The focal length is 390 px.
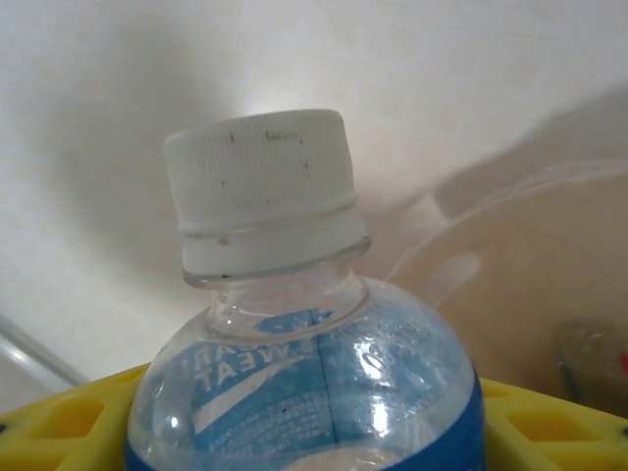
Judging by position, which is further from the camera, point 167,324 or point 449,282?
point 167,324

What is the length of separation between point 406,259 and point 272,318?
10.21 inches

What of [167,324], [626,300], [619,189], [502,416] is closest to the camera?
[502,416]

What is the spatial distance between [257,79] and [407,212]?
190 millimetres

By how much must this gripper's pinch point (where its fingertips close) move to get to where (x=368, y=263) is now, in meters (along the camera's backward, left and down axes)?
(-0.344, -0.061, -0.008)

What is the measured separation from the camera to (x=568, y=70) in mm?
290

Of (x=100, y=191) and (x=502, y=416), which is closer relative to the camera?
(x=502, y=416)

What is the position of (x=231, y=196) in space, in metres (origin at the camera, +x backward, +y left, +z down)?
(-0.076, 0.016, -0.008)

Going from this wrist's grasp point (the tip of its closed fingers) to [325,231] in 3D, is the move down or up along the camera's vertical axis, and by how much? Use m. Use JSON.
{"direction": "up", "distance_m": 0.038}

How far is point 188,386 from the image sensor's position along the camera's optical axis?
7.2 cm

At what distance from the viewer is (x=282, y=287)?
81mm

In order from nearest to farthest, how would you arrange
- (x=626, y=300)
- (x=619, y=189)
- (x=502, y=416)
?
(x=502, y=416)
(x=619, y=189)
(x=626, y=300)

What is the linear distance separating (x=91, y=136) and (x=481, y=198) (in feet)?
1.329

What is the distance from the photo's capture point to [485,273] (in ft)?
1.104

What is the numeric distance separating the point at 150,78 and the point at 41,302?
0.486m

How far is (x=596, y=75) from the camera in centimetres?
28.8

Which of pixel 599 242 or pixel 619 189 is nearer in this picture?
pixel 619 189

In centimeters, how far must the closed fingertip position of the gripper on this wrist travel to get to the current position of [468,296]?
28.4

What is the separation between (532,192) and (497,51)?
0.363ft

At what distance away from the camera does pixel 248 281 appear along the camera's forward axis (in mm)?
80

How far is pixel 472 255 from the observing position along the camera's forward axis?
0.330 m

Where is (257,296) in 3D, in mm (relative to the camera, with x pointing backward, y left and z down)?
(-81, 12, 12)

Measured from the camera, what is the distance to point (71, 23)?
34.2cm

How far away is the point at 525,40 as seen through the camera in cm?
28.4

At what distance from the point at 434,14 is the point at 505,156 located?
0.134 m

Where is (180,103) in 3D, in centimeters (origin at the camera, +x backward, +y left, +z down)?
(-36.6, 12.7, -12.9)

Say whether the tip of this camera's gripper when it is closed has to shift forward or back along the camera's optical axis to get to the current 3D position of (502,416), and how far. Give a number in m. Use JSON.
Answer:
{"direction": "back", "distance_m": 0.026}
